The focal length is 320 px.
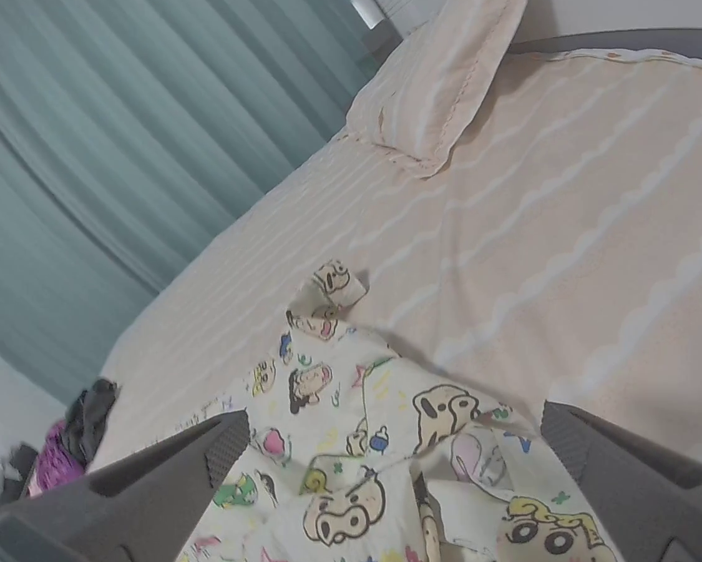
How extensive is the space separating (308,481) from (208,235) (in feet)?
5.475

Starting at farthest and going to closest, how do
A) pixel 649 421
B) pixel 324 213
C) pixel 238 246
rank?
pixel 238 246
pixel 324 213
pixel 649 421

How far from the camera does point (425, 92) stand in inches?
17.70

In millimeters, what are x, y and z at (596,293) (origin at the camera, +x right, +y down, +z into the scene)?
(162, 11, 178)

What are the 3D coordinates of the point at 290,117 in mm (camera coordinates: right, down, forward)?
(-304, -777, 1433)

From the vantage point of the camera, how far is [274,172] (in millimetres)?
1553

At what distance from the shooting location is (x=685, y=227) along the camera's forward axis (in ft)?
0.491

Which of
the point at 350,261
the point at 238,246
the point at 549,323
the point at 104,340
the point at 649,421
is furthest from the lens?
the point at 104,340

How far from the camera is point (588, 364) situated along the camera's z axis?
0.157 meters

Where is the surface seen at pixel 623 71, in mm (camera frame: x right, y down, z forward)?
(364, -280, 288)

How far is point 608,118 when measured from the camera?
0.864 ft

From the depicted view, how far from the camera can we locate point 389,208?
0.447 metres

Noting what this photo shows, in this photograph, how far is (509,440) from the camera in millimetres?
155

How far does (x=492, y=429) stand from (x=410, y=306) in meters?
0.145

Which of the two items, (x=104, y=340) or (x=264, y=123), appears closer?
(x=264, y=123)

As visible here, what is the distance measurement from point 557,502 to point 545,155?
326 millimetres

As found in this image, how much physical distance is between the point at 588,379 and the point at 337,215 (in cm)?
47.3

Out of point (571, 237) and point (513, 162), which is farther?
point (513, 162)

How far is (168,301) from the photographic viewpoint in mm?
1149

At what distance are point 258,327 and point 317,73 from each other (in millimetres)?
1375

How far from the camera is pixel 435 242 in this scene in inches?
12.93

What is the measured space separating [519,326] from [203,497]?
20.4 cm

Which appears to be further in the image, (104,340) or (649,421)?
(104,340)
